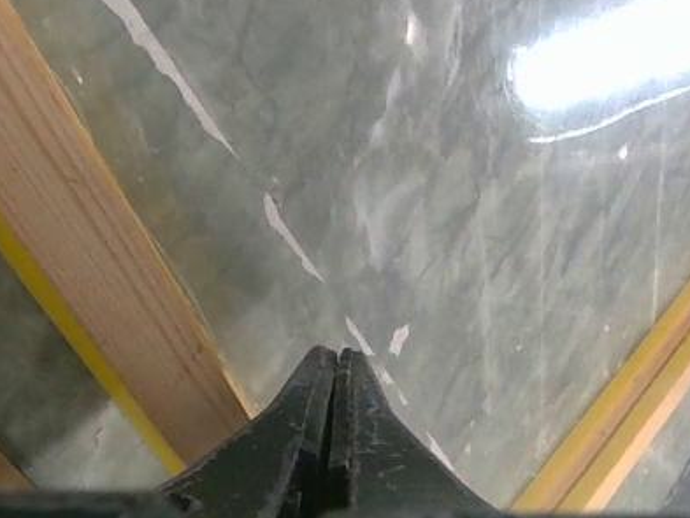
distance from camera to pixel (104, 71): 12.6cm
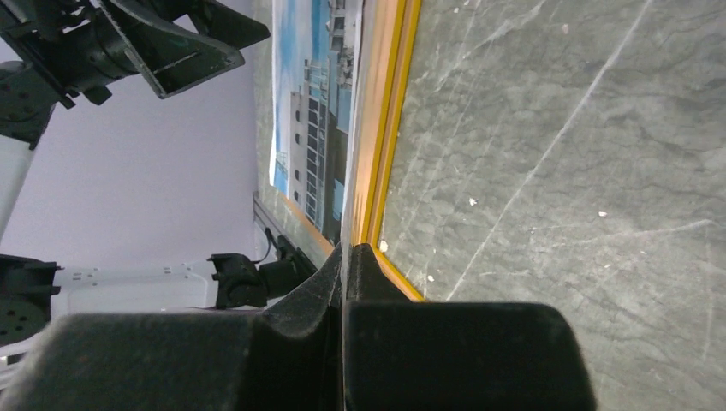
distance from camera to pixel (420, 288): 36.6cm
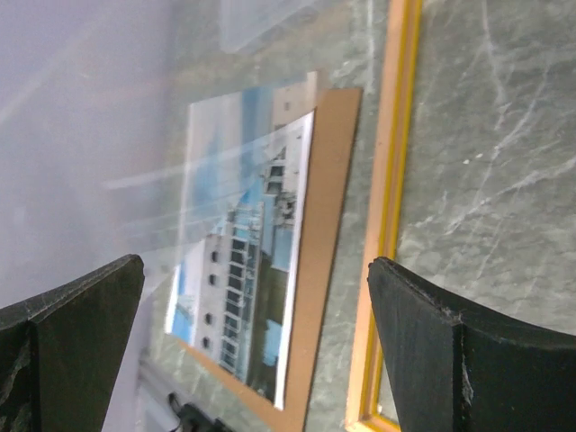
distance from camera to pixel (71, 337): 9.4cm
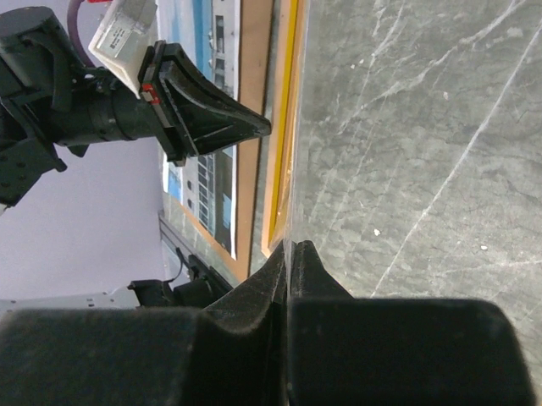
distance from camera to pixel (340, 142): 33.9cm
